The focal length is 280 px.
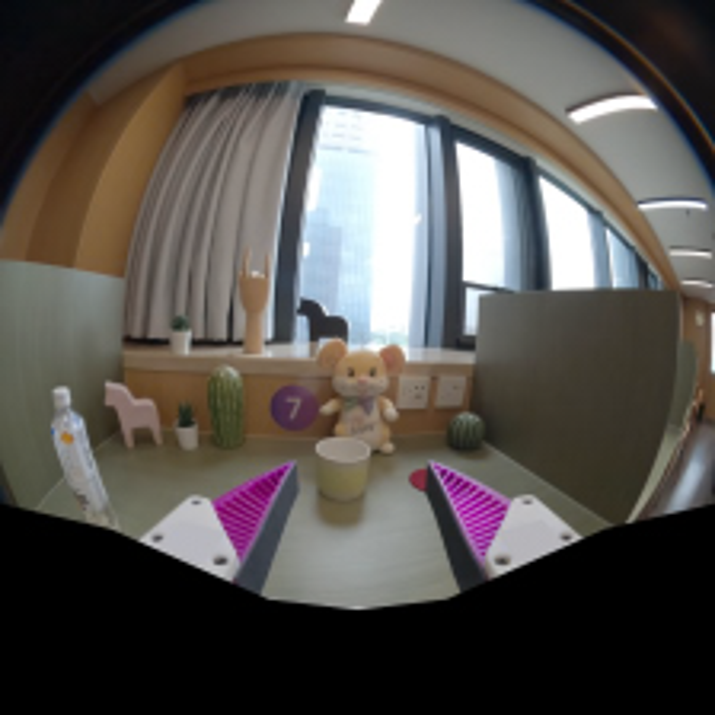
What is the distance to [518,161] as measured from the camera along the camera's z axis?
4.461 ft

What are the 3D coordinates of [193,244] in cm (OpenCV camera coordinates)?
(-58.0, -39.5, 79.7)

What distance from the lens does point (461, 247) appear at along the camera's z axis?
126.1 centimetres

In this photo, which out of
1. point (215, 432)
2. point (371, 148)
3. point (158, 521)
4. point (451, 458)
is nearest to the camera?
point (158, 521)

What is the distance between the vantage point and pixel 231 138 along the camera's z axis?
2.572 feet

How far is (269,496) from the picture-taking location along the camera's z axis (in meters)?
0.111

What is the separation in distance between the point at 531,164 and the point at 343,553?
2.293 m

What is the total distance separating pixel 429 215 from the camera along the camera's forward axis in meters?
1.346

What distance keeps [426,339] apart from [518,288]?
2.291 ft

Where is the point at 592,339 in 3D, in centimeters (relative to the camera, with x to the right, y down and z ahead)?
(41.8, -3.0, 36.4)

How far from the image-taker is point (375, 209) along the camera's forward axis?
126.7 centimetres

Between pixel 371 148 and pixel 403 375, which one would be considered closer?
pixel 403 375

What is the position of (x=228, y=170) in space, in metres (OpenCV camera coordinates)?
(-0.504, -0.720, 0.810)

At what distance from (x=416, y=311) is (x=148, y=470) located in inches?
52.00

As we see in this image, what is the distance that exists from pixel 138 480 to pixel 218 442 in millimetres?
230

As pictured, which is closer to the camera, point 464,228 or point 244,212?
point 244,212

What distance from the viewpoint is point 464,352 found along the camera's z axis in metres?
1.201

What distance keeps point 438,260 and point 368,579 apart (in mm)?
1344

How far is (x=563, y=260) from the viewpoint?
58.61 inches

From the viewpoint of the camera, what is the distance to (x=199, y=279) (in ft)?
2.662

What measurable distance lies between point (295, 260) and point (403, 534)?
3.431 ft

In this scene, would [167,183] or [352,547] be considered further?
[167,183]

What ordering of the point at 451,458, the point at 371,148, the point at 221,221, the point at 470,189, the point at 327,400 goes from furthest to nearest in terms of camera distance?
the point at 470,189
the point at 371,148
the point at 221,221
the point at 327,400
the point at 451,458
